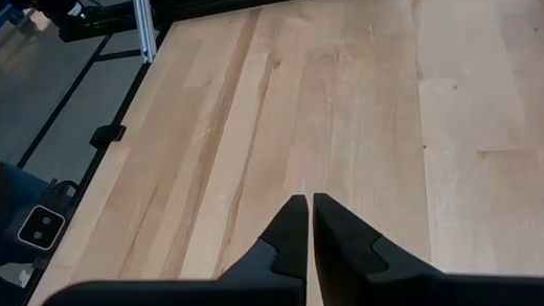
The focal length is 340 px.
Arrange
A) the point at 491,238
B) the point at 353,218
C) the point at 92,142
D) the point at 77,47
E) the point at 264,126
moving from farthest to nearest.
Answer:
the point at 77,47 > the point at 92,142 > the point at 264,126 > the point at 491,238 > the point at 353,218

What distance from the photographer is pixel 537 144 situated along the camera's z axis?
30.4 centimetres

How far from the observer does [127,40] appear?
240.1 centimetres

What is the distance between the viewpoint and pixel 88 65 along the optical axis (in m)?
2.36

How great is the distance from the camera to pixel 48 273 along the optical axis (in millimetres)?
394

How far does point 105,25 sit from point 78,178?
0.38 metres

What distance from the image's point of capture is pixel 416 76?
391 millimetres

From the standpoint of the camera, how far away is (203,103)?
0.48 metres

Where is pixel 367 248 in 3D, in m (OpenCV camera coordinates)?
(0.020, 0.020, 0.070)

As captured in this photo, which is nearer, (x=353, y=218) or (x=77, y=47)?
(x=353, y=218)

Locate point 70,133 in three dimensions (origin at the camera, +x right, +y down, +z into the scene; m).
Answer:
(-1.179, -0.116, 1.974)

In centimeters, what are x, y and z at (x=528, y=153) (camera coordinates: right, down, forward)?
(23.3, 0.0, 30.2)

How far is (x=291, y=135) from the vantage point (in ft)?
1.31

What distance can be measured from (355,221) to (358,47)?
0.41 m

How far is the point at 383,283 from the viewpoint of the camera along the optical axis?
0.182 feet

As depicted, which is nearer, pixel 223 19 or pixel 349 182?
pixel 349 182

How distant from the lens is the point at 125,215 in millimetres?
407

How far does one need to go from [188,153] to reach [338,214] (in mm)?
366

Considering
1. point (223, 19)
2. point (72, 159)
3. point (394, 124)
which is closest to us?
point (394, 124)

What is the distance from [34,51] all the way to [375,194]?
3.34 metres

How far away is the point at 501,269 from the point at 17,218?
488mm

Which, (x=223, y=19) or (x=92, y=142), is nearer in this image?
(x=92, y=142)

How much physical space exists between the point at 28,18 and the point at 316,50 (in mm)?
3495
